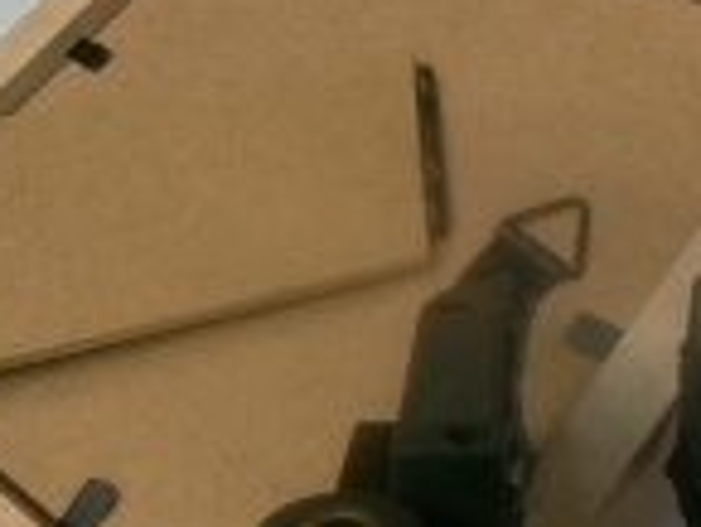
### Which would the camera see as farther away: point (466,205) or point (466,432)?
point (466,205)

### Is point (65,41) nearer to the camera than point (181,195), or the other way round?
point (181,195)

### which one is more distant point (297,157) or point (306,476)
point (297,157)

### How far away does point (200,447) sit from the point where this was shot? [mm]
111 mm

